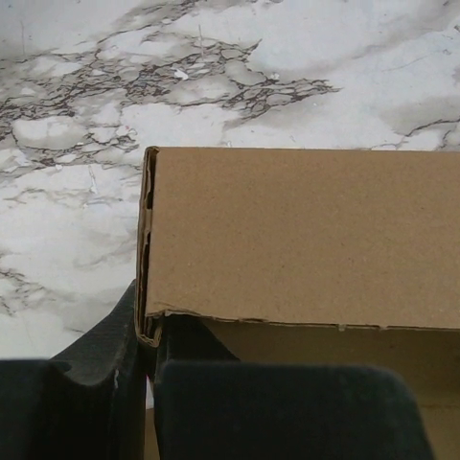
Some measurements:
Question: Sideways distance, fingertips to the box at (388, 259)?
a: 5.4 cm left
b: 5.4 cm right
Answer: b

Question: how far away is the box at (388, 259) from the camera in this shot
a: 9.2 cm
b: 5.1 cm
Answer: a

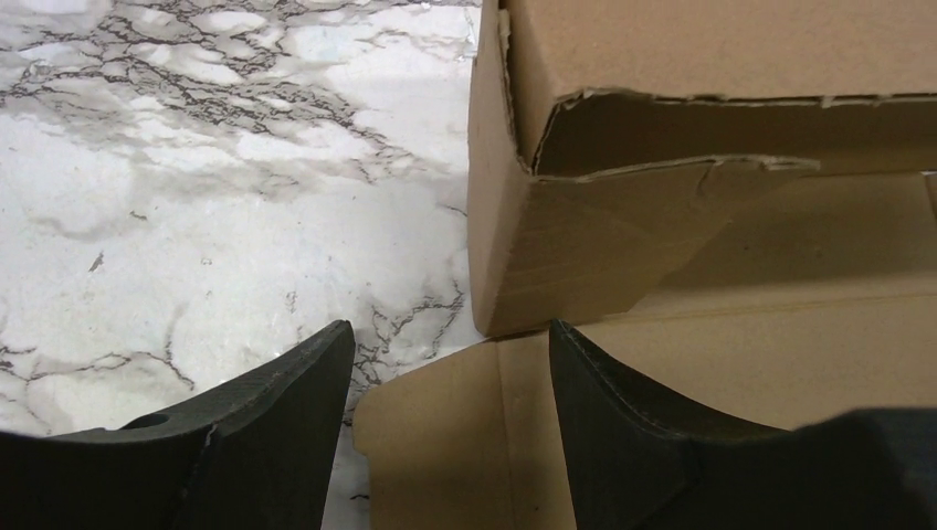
Question: Sideways distance, fingertips to the cardboard at (645, 124)?
a: 3.4 cm left
b: 3.4 cm right
Answer: b

Question: how far away is the cardboard at (645, 124) from the camera in this shot
a: 7.5 cm
b: 4.1 cm
Answer: a

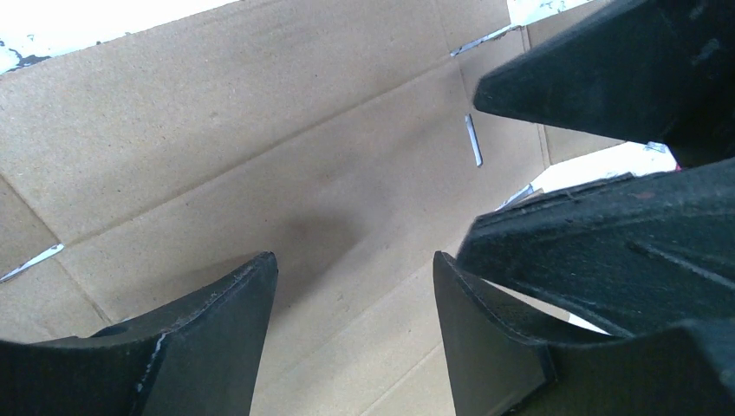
Question: Sideways distance, fingertips to the cardboard at (251, 130)?
a: 3.7 cm right
b: 3.7 cm left
Answer: b

Question: how far away is the cardboard at (251, 130) from the camera in this shot
a: 21.4 cm
b: 14.0 cm
c: 9.2 cm
Answer: b

